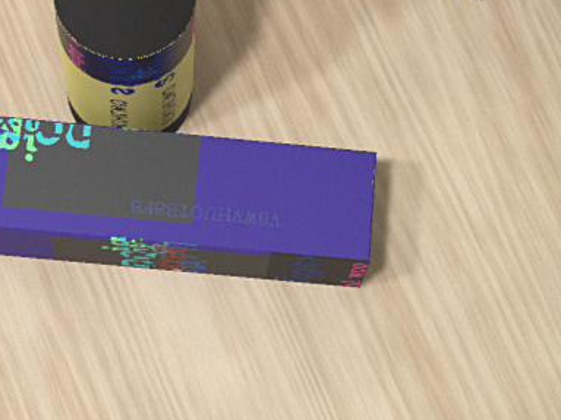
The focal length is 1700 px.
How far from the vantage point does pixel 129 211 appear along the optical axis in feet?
2.042

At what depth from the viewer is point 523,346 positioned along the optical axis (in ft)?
2.143

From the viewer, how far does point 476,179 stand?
2.209ft

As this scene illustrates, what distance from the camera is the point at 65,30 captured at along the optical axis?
1.913ft

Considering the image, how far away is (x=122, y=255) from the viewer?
2.092 feet

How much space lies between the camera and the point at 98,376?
0.638 m

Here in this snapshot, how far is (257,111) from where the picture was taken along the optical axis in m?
0.676

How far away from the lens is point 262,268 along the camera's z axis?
2.100ft

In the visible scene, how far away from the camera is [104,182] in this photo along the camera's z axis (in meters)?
0.625
